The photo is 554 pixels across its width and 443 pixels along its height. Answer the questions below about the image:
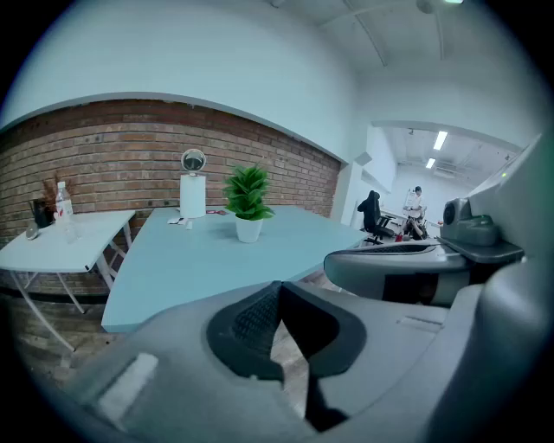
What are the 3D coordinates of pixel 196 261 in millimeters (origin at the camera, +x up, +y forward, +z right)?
(-113, 310, -217)

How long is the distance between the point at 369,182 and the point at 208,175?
318.0 centimetres

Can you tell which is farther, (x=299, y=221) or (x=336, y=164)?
(x=336, y=164)

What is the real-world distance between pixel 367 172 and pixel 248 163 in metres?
2.218

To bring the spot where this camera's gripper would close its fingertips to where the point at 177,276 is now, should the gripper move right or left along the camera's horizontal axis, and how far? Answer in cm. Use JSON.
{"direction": "left", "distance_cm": 24.1}

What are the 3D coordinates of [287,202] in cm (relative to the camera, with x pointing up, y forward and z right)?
(17.2, 130.6, 10.3)

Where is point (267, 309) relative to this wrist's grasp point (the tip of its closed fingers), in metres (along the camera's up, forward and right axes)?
(-0.010, -0.029, -0.015)

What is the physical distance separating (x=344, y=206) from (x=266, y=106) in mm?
1562

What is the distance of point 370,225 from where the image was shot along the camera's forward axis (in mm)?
2121

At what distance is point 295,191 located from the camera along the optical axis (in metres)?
1.324

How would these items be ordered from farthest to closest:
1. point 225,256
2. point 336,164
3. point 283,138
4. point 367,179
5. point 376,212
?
point 367,179 → point 376,212 → point 336,164 → point 283,138 → point 225,256

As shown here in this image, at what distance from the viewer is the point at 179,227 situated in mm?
469

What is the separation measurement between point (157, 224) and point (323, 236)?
77.2 centimetres

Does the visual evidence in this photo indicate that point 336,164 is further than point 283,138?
Yes

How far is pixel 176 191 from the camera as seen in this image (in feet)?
2.249

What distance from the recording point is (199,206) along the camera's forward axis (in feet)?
1.988

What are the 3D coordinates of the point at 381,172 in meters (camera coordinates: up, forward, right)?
(1.164, 2.614, 2.546)

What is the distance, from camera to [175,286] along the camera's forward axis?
219 mm

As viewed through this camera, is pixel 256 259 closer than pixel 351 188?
Yes

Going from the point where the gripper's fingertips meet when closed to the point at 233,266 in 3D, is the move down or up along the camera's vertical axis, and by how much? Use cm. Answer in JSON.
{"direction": "down", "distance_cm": 7.2}

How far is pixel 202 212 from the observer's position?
2.082 feet

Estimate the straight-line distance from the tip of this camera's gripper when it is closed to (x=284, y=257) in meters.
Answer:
0.306

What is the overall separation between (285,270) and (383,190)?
4659 mm

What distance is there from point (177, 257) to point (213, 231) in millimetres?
201

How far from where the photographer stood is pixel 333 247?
533mm

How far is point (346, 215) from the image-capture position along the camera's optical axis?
1863 millimetres

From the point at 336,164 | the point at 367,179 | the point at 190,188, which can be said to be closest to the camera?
the point at 190,188
